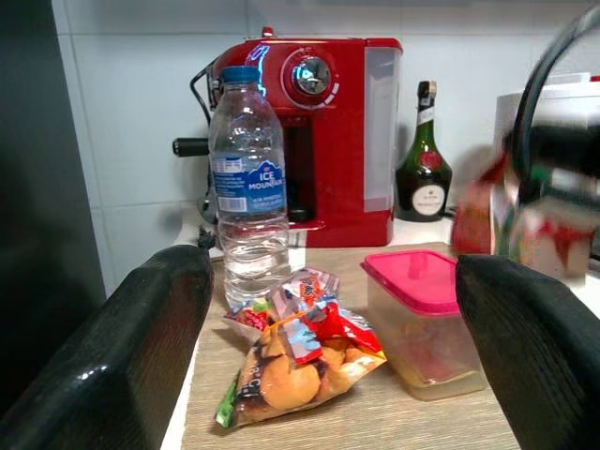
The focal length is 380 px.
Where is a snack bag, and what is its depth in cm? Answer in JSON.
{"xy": [274, 386], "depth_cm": 21.0}
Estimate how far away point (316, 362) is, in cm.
21.5
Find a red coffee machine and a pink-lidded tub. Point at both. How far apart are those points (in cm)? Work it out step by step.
Red coffee machine: pixel (330, 89), depth ≈ 47.7 cm
Pink-lidded tub: pixel (415, 318), depth ≈ 22.1 cm
Difference in the image plane ≈ 22.8 cm
Depth difference = 47.7 - 22.1 = 25.6 cm
Distance = √(difference in the image plane² + depth difference²) = √(22.8² + 25.6²) = 34.3 cm
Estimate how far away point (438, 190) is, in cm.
64.9
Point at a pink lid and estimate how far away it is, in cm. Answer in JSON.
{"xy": [419, 277], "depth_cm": 25.1}
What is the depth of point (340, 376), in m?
0.209
